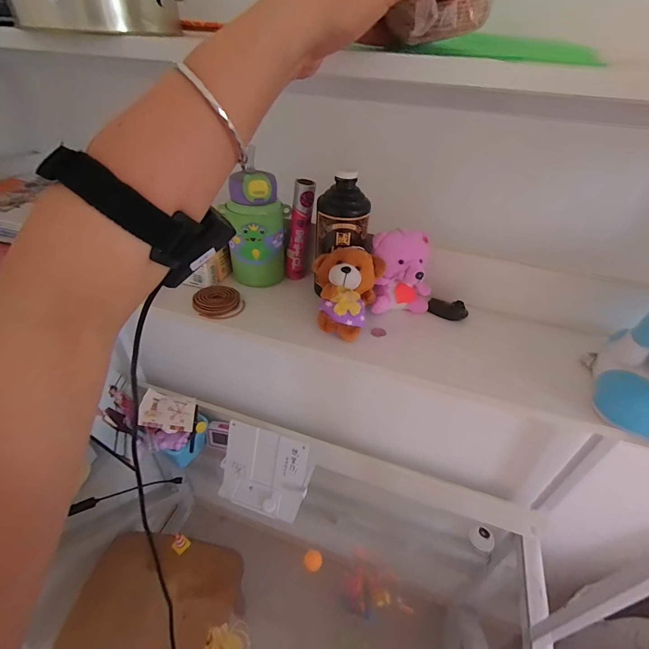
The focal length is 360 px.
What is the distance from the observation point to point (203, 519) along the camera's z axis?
1381mm

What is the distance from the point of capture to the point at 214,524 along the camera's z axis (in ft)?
4.576

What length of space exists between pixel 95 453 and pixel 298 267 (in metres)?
0.737

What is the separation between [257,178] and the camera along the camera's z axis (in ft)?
1.518

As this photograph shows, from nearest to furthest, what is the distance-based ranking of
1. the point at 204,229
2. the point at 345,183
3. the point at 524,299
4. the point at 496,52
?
the point at 204,229 < the point at 496,52 < the point at 345,183 < the point at 524,299

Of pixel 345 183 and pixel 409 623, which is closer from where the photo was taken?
pixel 345 183

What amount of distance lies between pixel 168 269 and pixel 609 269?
0.575 metres

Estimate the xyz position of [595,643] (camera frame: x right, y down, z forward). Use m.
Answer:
(0.596, 0.701, 0.783)

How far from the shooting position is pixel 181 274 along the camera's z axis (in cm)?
28.0

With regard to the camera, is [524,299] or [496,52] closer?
[496,52]

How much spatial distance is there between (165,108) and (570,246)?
0.560m

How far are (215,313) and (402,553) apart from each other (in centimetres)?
111.4

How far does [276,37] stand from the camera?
0.202 m

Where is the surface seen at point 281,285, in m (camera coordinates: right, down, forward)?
(-0.087, -0.078, 0.723)

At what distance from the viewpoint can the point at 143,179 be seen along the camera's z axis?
0.199m

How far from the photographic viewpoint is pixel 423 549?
1.162m

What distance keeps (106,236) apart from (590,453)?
2.719ft

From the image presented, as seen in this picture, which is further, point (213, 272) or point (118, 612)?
point (118, 612)

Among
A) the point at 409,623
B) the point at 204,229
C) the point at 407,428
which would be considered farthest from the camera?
the point at 409,623

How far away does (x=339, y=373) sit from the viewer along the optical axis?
83.0cm

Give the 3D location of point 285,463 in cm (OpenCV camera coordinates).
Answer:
(-9.1, 32.4, 83.0)

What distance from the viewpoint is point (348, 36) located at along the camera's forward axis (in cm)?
21.8

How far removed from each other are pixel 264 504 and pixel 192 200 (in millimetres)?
806
